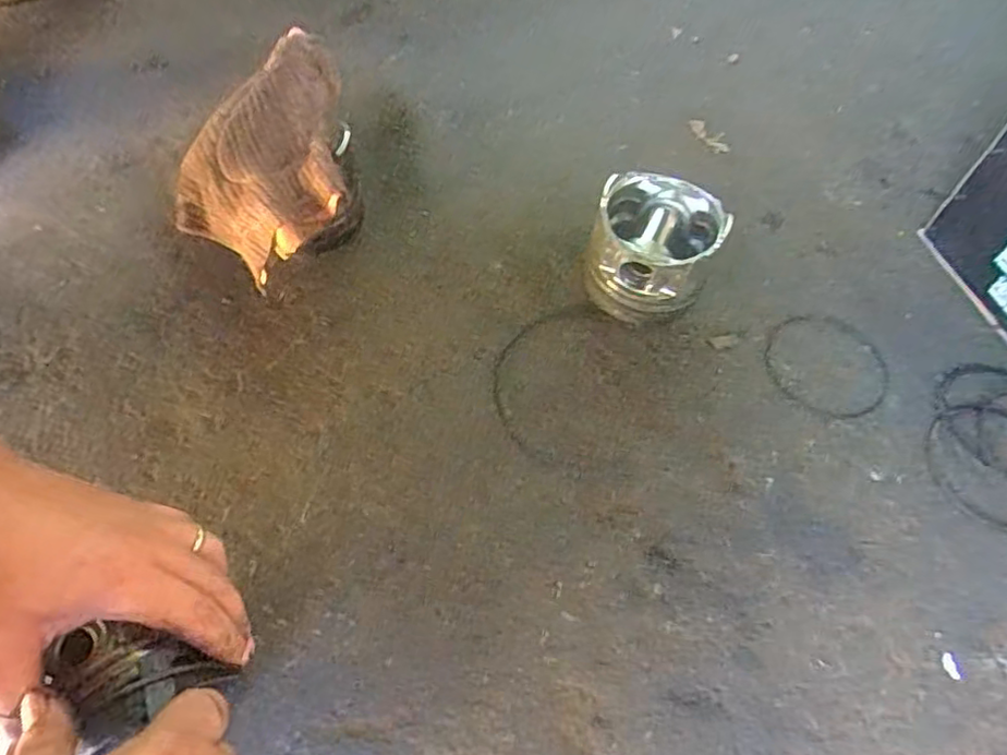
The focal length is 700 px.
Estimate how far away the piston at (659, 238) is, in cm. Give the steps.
Edges: (644, 172), (644, 322)
True size ~ 11.7 cm
Apparent size = 322 - 172 = 150 px
Depth = focal length * true size / apparent size = 700 * 11.7 / 150 = 54.6 cm
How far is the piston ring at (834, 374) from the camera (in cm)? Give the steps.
Edges: (764, 367), (888, 367)
True size ~ 9.7 cm
Apparent size = 888 - 764 = 124 px
Depth = focal length * true size / apparent size = 700 * 9.7 / 124 = 54.8 cm
